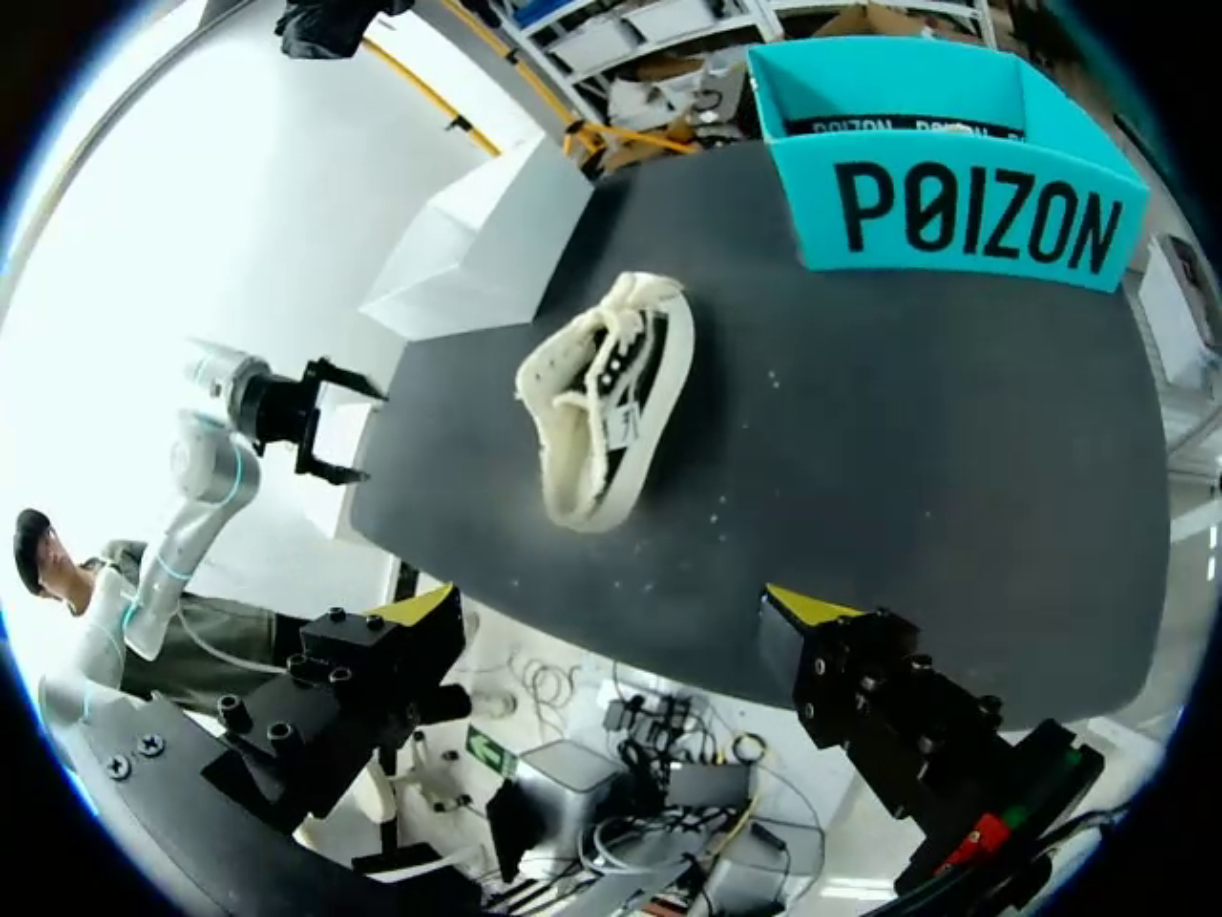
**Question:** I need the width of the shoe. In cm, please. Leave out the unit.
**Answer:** 14.0

